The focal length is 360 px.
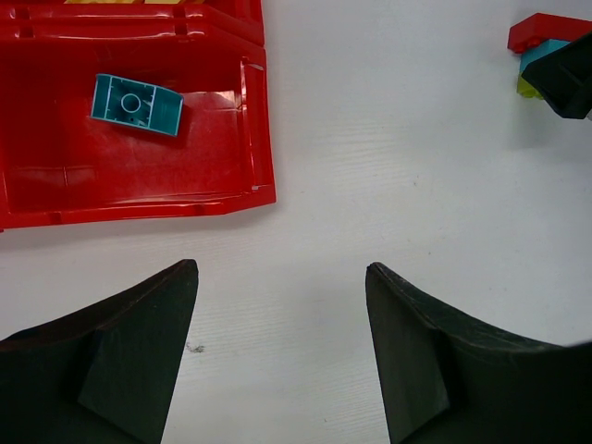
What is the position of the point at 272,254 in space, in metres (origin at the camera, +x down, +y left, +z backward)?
(0.024, 0.018, -0.325)

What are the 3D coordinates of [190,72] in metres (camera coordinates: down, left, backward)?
(-0.116, 0.076, -0.269)

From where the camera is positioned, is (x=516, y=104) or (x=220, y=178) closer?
(x=220, y=178)

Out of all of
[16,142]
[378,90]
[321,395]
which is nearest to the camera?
[16,142]

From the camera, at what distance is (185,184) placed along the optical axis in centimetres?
30.2

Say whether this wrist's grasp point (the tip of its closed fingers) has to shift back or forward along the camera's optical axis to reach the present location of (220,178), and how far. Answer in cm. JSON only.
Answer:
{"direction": "forward", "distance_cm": 15.6}

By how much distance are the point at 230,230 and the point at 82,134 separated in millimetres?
141

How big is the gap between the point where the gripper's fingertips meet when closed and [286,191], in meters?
0.177

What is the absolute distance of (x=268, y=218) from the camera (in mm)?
320

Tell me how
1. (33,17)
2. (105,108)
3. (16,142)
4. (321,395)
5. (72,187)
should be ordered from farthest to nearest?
(321,395) → (72,187) → (105,108) → (16,142) → (33,17)

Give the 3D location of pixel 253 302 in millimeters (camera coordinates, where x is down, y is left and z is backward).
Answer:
(67, 35, -328)

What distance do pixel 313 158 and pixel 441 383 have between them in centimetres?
26.3

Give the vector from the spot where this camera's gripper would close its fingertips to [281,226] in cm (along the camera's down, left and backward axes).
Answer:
(-1.8, 0.4, -17.3)

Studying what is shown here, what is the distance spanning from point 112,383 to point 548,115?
416mm

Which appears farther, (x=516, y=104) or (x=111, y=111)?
(x=516, y=104)

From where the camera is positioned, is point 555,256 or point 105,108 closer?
point 105,108

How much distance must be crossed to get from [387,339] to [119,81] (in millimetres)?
246

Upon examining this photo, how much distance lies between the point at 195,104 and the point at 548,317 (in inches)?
15.94

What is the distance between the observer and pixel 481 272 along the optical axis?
1.164ft

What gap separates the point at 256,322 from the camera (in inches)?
13.02

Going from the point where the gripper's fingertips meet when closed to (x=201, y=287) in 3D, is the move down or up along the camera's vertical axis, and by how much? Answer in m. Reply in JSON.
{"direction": "down", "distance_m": 0.036}

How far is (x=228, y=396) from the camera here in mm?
336

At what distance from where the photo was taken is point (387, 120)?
0.323 metres

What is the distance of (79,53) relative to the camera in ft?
0.742

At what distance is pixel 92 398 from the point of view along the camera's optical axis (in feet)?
0.242

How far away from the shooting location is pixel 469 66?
32.8 centimetres

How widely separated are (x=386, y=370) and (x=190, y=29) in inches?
8.63
